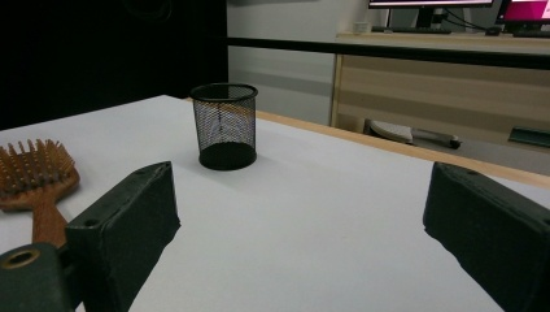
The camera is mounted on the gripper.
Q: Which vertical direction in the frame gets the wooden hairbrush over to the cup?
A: up
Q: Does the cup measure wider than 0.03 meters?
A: yes
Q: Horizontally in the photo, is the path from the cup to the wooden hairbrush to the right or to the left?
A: left
